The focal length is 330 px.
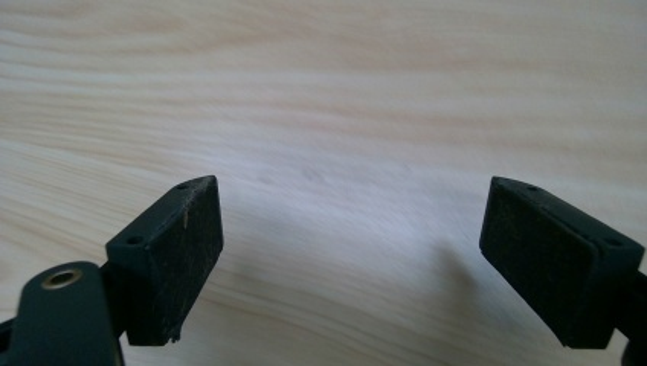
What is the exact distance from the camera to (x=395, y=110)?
0.447 feet

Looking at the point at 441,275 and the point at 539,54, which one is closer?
the point at 441,275

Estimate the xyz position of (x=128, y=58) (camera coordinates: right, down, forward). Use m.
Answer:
(-0.090, -0.058, 0.153)

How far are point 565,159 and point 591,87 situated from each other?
0.042 metres

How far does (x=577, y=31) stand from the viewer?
0.157 meters

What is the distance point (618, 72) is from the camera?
0.144 meters

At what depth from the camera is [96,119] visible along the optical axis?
13.6 cm

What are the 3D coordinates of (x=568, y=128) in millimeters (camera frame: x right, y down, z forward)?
(97, -21, 131)

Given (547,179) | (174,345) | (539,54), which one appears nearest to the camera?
(174,345)

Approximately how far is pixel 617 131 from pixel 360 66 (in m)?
0.106

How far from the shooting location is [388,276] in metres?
0.105

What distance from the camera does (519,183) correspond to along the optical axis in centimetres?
8.6

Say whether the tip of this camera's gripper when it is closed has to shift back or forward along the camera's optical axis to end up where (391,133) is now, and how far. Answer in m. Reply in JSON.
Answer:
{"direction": "forward", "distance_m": 0.019}

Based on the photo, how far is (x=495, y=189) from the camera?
0.287ft

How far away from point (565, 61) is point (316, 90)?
0.370ft

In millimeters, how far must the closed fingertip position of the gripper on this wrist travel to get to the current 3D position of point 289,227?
22

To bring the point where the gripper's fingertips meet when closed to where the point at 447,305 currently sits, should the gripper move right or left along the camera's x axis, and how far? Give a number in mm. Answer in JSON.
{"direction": "right", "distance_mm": 29}

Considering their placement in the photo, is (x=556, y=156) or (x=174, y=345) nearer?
(x=174, y=345)

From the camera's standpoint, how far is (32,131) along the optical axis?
0.441ft

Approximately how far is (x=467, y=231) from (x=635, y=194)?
6.4 cm

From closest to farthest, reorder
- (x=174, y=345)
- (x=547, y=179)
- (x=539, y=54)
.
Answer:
(x=174, y=345)
(x=547, y=179)
(x=539, y=54)

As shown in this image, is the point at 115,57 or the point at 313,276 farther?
the point at 115,57

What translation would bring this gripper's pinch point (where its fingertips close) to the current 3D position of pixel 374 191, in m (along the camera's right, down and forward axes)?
(0.010, -0.003, 0.007)

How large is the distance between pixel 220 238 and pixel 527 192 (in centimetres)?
8.9

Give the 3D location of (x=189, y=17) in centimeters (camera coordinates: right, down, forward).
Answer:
(-6.7, -8.3, 16.6)

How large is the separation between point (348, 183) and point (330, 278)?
0.035 metres

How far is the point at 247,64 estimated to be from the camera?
0.490 ft
